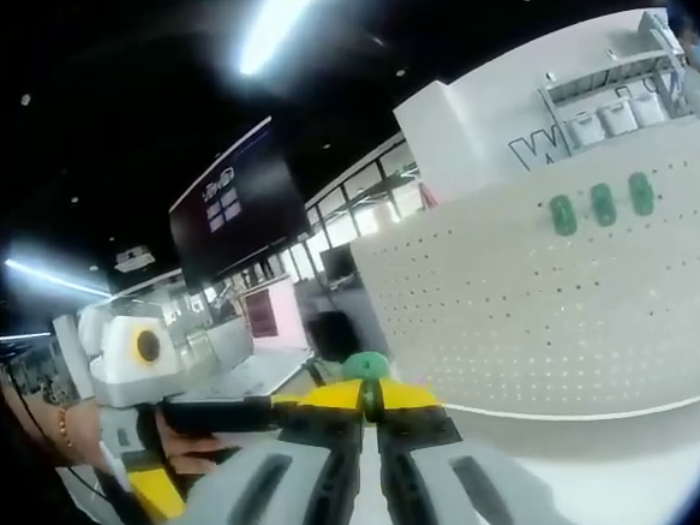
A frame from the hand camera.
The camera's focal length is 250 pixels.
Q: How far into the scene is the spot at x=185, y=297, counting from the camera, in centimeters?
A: 532.9 centimeters.
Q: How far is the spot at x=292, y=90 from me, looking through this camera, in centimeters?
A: 204.8 centimeters.
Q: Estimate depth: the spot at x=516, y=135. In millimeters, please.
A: 1919 millimeters.
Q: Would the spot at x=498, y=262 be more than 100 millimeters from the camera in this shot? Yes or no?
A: Yes.
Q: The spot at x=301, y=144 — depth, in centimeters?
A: 317.5 centimeters.
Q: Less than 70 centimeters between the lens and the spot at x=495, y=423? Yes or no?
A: Yes.
